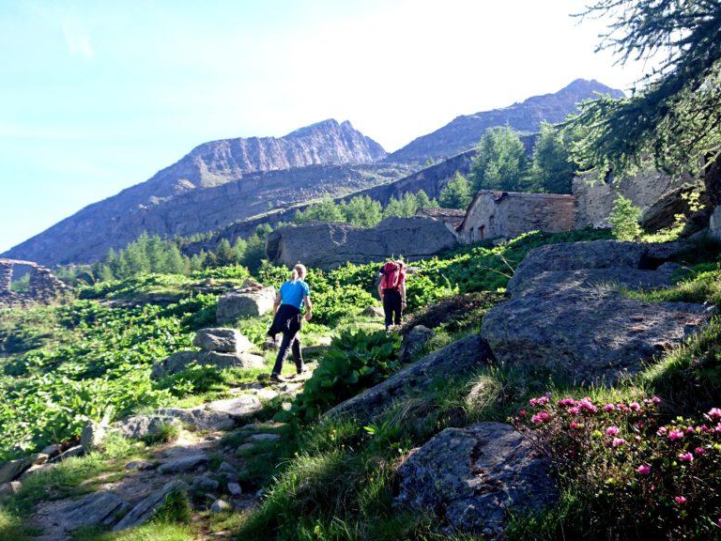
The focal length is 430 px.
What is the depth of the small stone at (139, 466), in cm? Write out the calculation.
Opposite edges: (124, 467), (158, 463)
Actual span ≈ 40.6 cm
Span in pixels = √((158 − 124)² + (467 − 463)²) = 34 px
Distance from the camera = focal length × actual span / span in pixels = 430 × 40.6 / 34 = 513.5 cm
